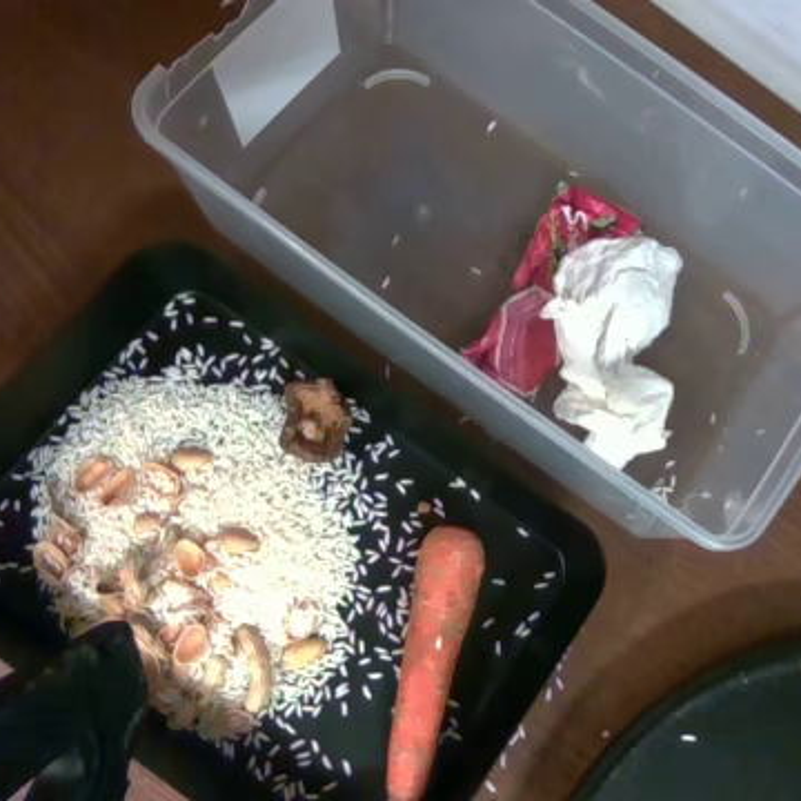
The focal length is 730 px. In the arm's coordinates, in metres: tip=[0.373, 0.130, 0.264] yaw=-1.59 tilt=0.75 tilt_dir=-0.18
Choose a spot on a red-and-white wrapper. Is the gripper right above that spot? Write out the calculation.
Red-and-white wrapper: at (544, 292)
Where the gripper would land: (415, 623)
Offset right in the image ≈ 0.061 m
Offset up in the image ≈ 0.172 m
Image right, in the arm's axes = (cos(yaw), sin(yaw)) = (cos(-1.59), sin(-1.59)) = (-0.019, -1.000)
Image up, in the arm's axes = (-sin(yaw), cos(yaw)) = (1.000, -0.019)
Move = offset right × image right + offset up × image up = 0.061 × (-0.019, -1.000) + 0.172 × (1.000, -0.019) = (0.171, -0.064) m
New position = tip + move = (0.373, 0.130) + (0.171, -0.064) = (0.544, 0.066) m
Distance to move = √(0.171² + (-0.064)²) = 0.183 m
Lined up (within 0.02 m)? 0.183 ≥ 0.02, so no
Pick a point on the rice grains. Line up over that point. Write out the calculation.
Rice grains: at (212, 512)
Where the gripper would land: (415, 623)
Offset right in the image ≈ -0.099 m
Offset up in the image ≈ 0.049 m
Image right, in the arm's axes = (cos(yaw), sin(yaw)) = (cos(-1.59), sin(-1.59)) = (-0.019, -1.000)
Image up, in the arm's axes = (-sin(yaw), cos(yaw)) = (1.000, -0.019)
Move = offset right × image right + offset up × image up = -0.099 × (-0.019, -1.000) + 0.049 × (1.000, -0.019) = (0.051, 0.098) m
New position = tip + move = (0.373, 0.130) + (0.051, 0.098) = (0.424, 0.228) m
Distance to move = √(0.051² + 0.098²) = 0.110 m
Lined up before the move (within 0.02 m)? 0.110 ≥ 0.02, so no
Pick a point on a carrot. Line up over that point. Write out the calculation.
Carrot: at (434, 655)
Where the gripper would land: (415, 623)
Offset right in the image ≈ 0.009 m
Offset up in the image ≈ -0.014 m
Image right, in the arm's axes = (cos(yaw), sin(yaw)) = (cos(-1.59), sin(-1.59)) = (-0.019, -1.000)
Image up, in the arm's axes = (-sin(yaw), cos(yaw)) = (1.000, -0.019)
Move = offset right × image right + offset up × image up = 0.009 × (-0.019, -1.000) + (-0.014) × (1.000, -0.019) = (-0.014, -0.009) m
New position = tip + move = (0.373, 0.130) + (-0.014, -0.009) = (0.359, 0.121) m
Distance to move = √((-0.014)² + (-0.009)²) = 0.017 m
Lined up before the move (within 0.02 m)? 0.017 < 0.02, so yes
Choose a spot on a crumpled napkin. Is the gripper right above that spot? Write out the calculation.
Crumpled napkin: at (615, 334)
Where the gripper would land: (415, 623)
Offset right in the image ≈ 0.099 m
Offset up in the image ≈ 0.148 m
Image right, in the arm's axes = (cos(yaw), sin(yaw)) = (cos(-1.59), sin(-1.59)) = (-0.019, -1.000)
Image up, in the arm's axes = (-sin(yaw), cos(yaw)) = (1.000, -0.019)
Move = offset right × image right + offset up × image up = 0.099 × (-0.019, -1.000) + 0.148 × (1.000, -0.019) = (0.146, -0.102) m
New position = tip + move = (0.373, 0.130) + (0.146, -0.102) = (0.519, 0.028) m
Distance to move = √(0.146² + (-0.102)²) = 0.178 m
Lined up (within 0.02 m)? 0.178 ≥ 0.02, so no
